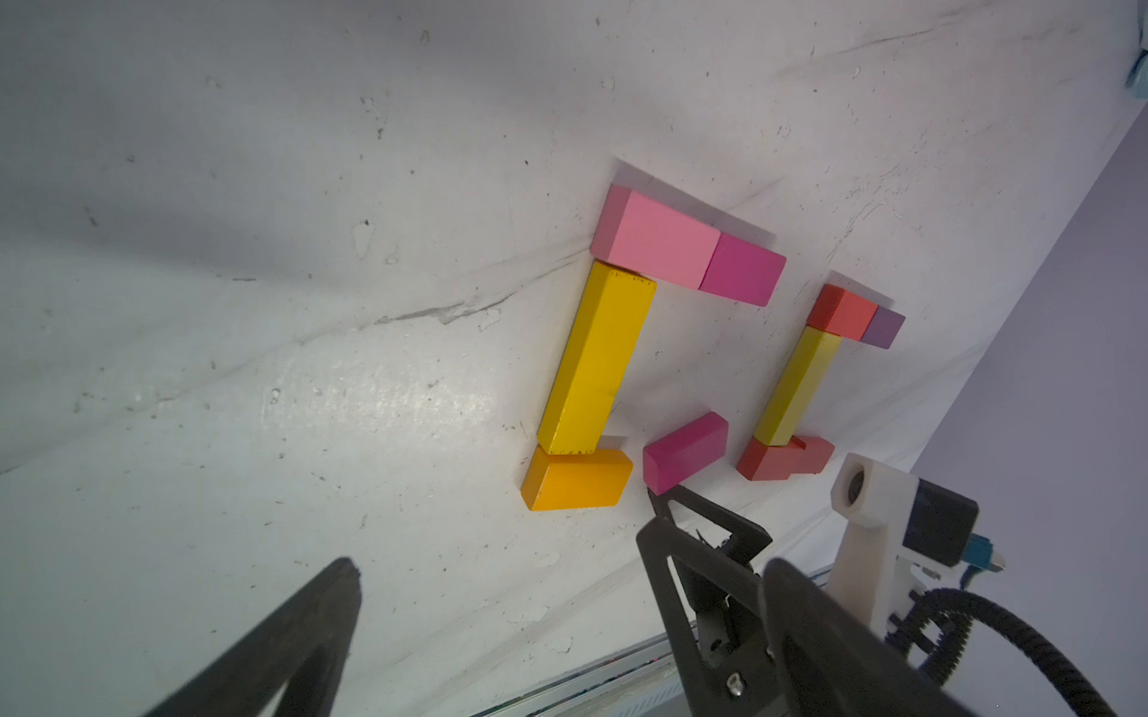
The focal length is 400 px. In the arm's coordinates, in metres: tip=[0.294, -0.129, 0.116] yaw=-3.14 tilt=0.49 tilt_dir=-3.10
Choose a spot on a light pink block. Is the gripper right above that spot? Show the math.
Light pink block: pixel (658, 242)
Going straight down, the gripper lands at: (454, 382)
Offset right in the picture ≈ 0.092 m
Offset up in the picture ≈ 0.051 m
Picture right, in the arm's axes = (cos(yaw), sin(yaw)) = (cos(-3.14), sin(-3.14)) = (-1.000, -0.002)
Picture up, in the arm's axes = (-sin(yaw), cos(yaw)) = (0.002, -1.000)
Move = offset right × picture right + offset up × picture up = 0.092 × (-1.000, -0.002) + 0.051 × (0.002, -1.000) = (-0.092, -0.051) m
Target = tip + move = (0.294, -0.129) + (-0.092, -0.051) = (0.202, -0.180) m
Length of the move = √((-0.092)² + (-0.051)²) = 0.105 m
Lined up (within 0.02 m)? 0.105 ≥ 0.02, so no
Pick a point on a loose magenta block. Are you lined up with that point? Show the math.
Loose magenta block: pixel (683, 449)
Going straight down, the gripper lands at: (454, 382)
Offset right in the picture ≈ 0.134 m
Offset up in the picture ≈ -0.076 m
Picture right, in the arm's axes = (cos(yaw), sin(yaw)) = (cos(-3.14), sin(-3.14)) = (-1.000, -0.002)
Picture up, in the arm's axes = (-sin(yaw), cos(yaw)) = (0.002, -1.000)
Move = offset right × picture right + offset up × picture up = 0.134 × (-1.000, -0.002) + (-0.076) × (0.002, -1.000) = (-0.134, 0.076) m
Target = tip + move = (0.294, -0.129) + (-0.134, 0.076) = (0.160, -0.053) m
Length of the move = √((-0.134)² + 0.076²) = 0.154 m
Lined up (within 0.02 m)? 0.154 ≥ 0.02, so no
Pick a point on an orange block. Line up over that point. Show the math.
Orange block: pixel (577, 478)
Going straight down, the gripper lands at: (454, 382)
Offset right in the picture ≈ 0.055 m
Offset up in the picture ≈ -0.063 m
Picture right, in the arm's axes = (cos(yaw), sin(yaw)) = (cos(-3.14), sin(-3.14)) = (-1.000, -0.002)
Picture up, in the arm's axes = (-sin(yaw), cos(yaw)) = (0.002, -1.000)
Move = offset right × picture right + offset up × picture up = 0.055 × (-1.000, -0.002) + (-0.063) × (0.002, -1.000) = (-0.055, 0.063) m
Target = tip + move = (0.294, -0.129) + (-0.055, 0.063) = (0.239, -0.066) m
Length of the move = √((-0.055)² + 0.063²) = 0.084 m
Lined up already (within 0.02 m)? 0.084 ≥ 0.02, so no
